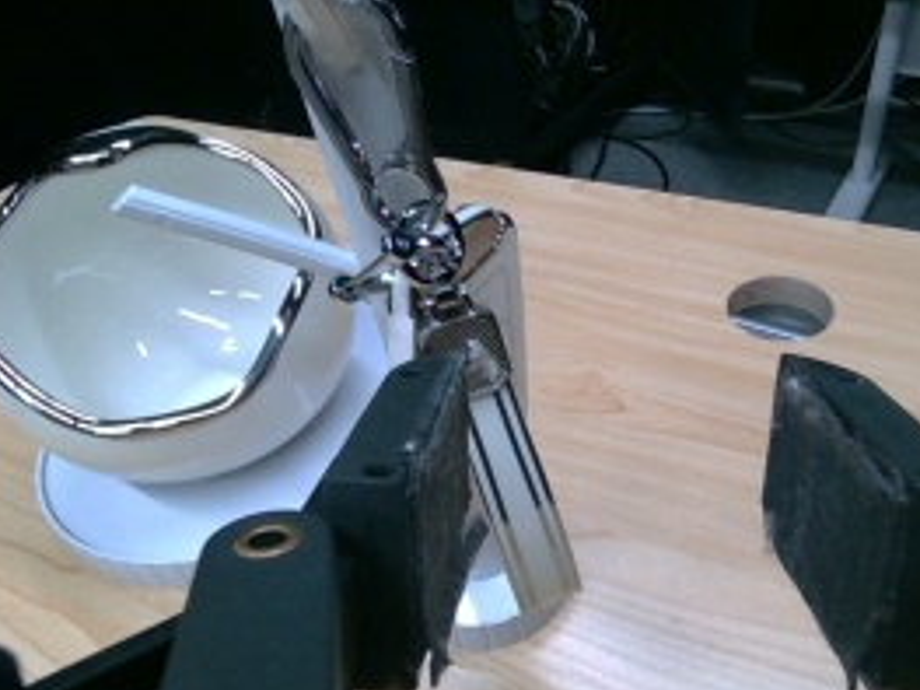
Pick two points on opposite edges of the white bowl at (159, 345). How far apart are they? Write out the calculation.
Physical span ~ 12.9 cm
Edge pixels: (32, 179), (289, 436)
Span in the image = sqrt((289 - 32)**2 + (436 - 179)**2) = 363 px
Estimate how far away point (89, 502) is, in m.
0.301
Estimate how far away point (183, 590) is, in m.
0.282
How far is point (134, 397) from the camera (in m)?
0.311
